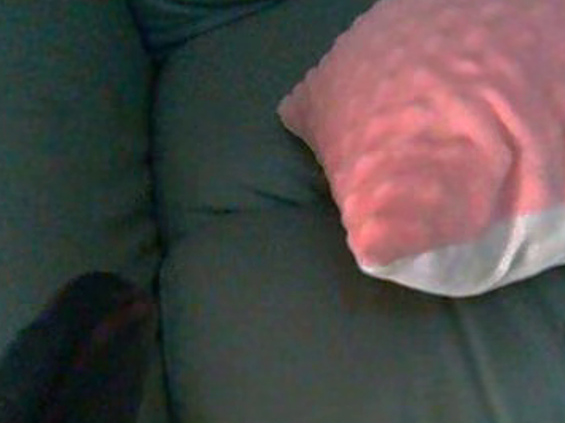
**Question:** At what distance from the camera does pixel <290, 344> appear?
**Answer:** I'd say 31.1cm.

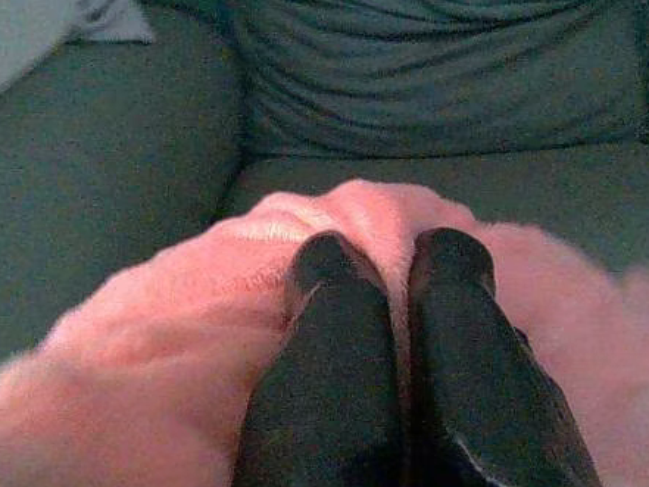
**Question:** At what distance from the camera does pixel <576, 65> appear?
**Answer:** I'd say 67.2cm.

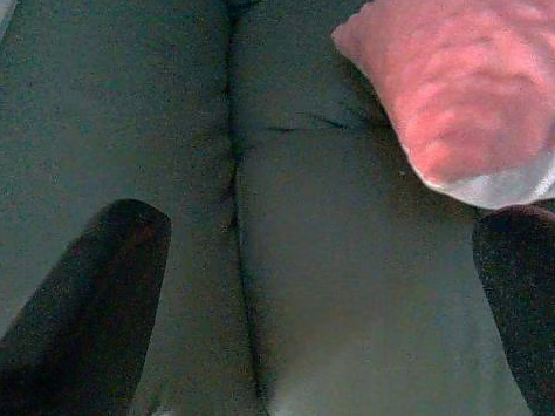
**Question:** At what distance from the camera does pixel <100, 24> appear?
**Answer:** I'd say 36.0cm.

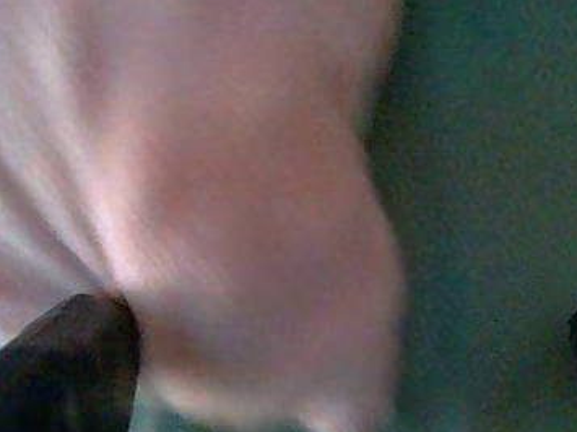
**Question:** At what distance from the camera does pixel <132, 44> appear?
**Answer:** I'd say 7.9cm.

